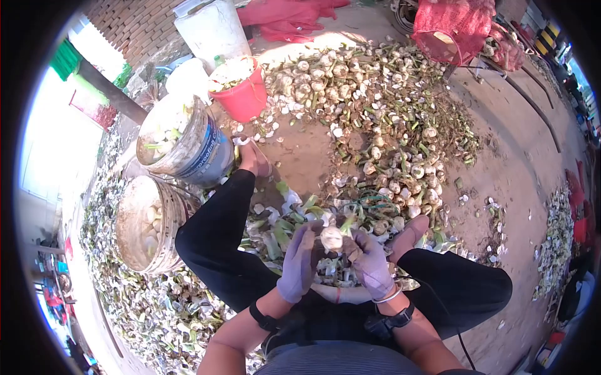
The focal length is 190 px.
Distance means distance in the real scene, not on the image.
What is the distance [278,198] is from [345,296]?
444 millimetres

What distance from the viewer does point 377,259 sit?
0.310 meters

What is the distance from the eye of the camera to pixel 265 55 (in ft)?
3.384

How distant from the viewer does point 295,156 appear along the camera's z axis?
2.675ft

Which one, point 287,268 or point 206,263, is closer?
point 287,268

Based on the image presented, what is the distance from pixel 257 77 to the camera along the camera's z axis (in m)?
0.685

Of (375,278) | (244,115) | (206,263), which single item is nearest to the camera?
(375,278)

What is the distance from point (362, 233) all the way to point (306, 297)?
10.57 inches

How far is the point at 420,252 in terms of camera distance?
557 mm

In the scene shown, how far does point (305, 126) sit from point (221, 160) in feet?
1.291

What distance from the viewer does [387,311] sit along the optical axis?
299 mm

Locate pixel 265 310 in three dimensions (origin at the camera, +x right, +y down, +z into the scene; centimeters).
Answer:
(-9.1, 22.1, 30.4)

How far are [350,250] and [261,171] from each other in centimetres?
53.9

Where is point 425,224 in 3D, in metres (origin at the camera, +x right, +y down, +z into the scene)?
(0.451, 0.128, 0.685)

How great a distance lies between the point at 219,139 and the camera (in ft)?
2.179

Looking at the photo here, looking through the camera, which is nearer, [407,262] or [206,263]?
[206,263]

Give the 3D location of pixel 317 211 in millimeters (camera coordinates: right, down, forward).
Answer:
(12, 67, 703)

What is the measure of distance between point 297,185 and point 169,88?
2.929 feet

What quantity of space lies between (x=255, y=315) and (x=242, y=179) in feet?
1.533

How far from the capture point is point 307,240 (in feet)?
1.074

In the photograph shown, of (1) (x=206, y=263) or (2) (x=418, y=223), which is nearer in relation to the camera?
(1) (x=206, y=263)

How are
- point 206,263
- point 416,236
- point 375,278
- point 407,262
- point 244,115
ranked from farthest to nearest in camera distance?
point 244,115 → point 416,236 → point 407,262 → point 206,263 → point 375,278

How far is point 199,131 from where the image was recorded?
1.668ft
